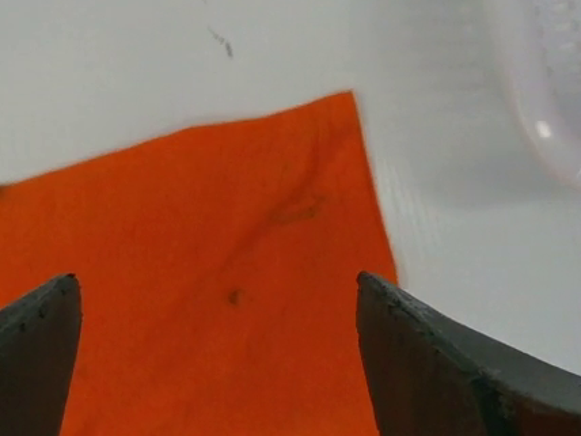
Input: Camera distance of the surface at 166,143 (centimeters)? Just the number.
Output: 28.4
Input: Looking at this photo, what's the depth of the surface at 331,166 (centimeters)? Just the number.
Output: 28.4
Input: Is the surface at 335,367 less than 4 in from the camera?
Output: No.
